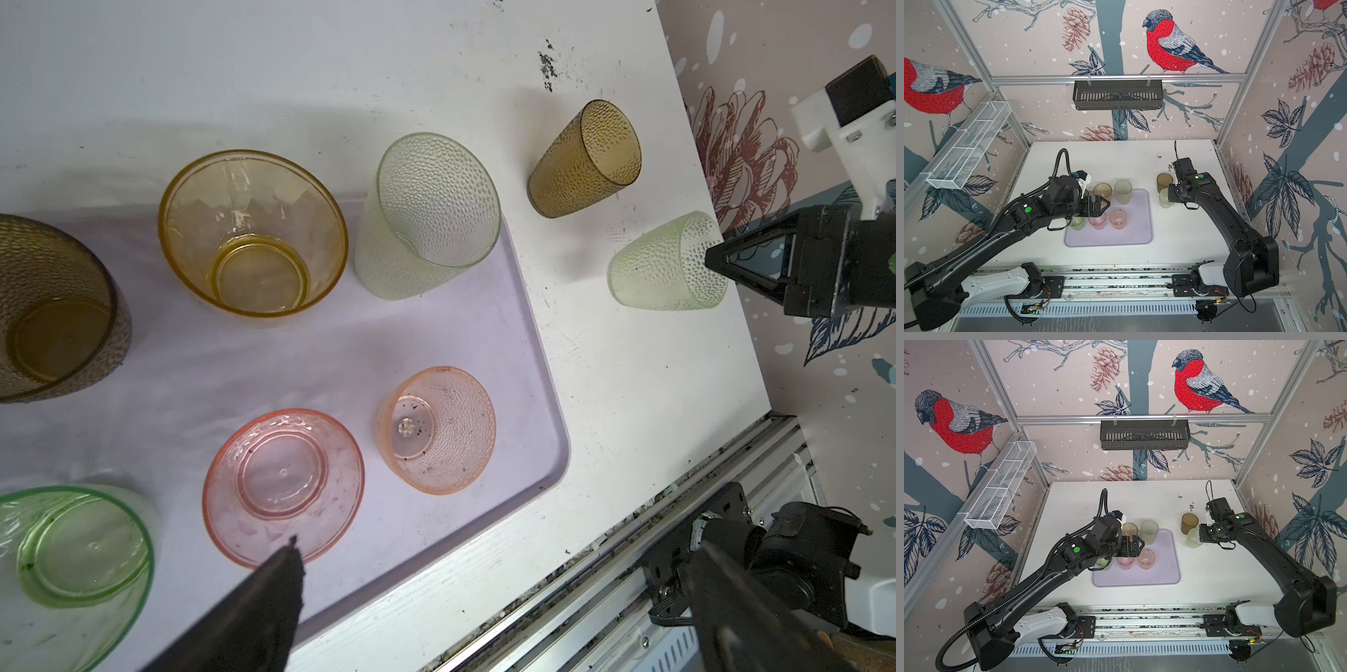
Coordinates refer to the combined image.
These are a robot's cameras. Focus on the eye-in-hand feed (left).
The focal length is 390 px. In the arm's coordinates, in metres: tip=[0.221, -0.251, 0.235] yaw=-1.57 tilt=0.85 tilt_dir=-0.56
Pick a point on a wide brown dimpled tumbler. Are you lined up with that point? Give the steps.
Wide brown dimpled tumbler: pixel (28, 308)
Going straight down, the gripper lands at: (352, 494)
Gap right in the image ≈ -0.162 m
Gap up in the image ≈ 0.094 m
Image right, in the arm's axes = (cos(yaw), sin(yaw)) = (cos(-1.57), sin(-1.57)) = (0.001, -1.000)
Image up, in the arm's axes = (-sin(yaw), cos(yaw)) = (1.000, 0.001)
Move = gap right × image right + gap up × image up = -0.162 × (0.001, -1.000) + 0.094 × (1.000, 0.001) = (0.094, 0.162) m
Goal = tip + move = (0.221, -0.251) + (0.094, 0.162) = (0.315, -0.089) m
Length of the move = √(0.094² + 0.162²) = 0.187 m
Lined up (within 0.02 m)? 0.187 ≥ 0.02, so no
